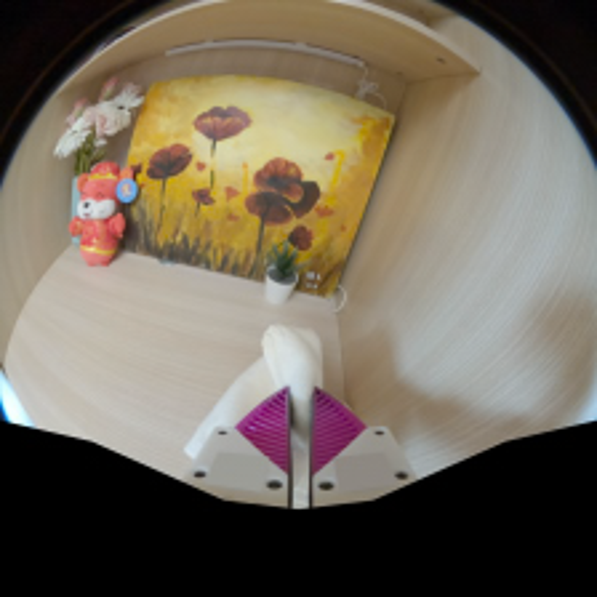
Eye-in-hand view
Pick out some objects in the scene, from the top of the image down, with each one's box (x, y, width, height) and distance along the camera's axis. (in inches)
- yellow poppy painting: [125, 75, 269, 221]; 13.5 in
- small potted plant: [267, 240, 34, 64]; 16.4 in

